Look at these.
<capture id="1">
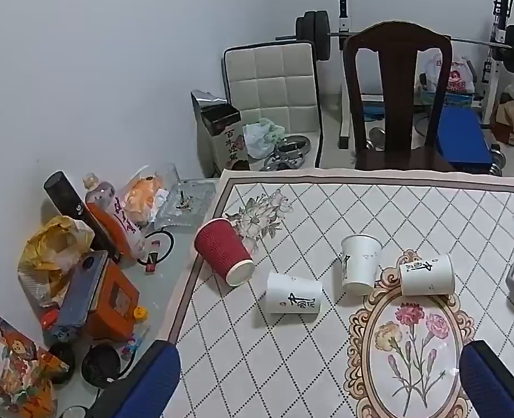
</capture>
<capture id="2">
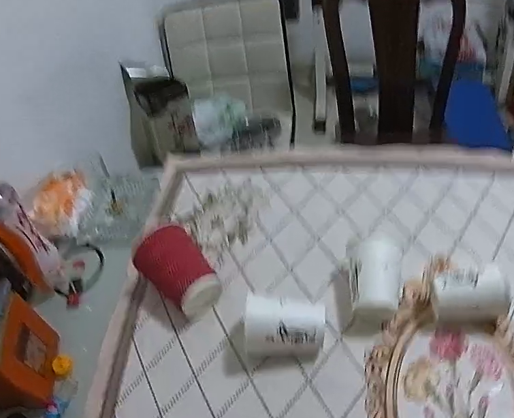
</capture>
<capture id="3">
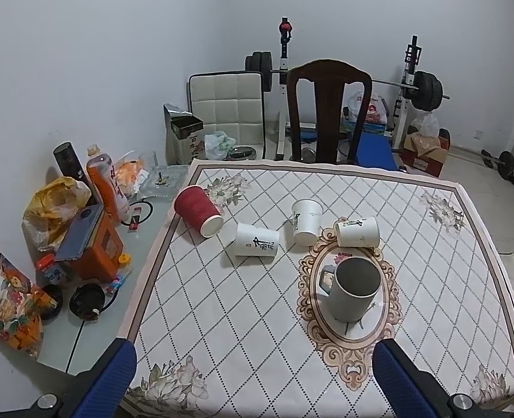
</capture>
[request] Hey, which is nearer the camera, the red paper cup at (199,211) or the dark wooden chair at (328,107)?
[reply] The red paper cup
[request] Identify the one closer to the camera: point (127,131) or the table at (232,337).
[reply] The table at (232,337)
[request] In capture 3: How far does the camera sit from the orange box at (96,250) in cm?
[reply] About 51.3 centimetres
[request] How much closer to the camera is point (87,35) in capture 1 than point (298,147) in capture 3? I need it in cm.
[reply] 80.1 centimetres
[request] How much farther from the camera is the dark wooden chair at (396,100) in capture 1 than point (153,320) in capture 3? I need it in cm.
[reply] 70.0 centimetres
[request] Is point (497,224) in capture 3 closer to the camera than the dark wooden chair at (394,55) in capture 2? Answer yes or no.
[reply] No
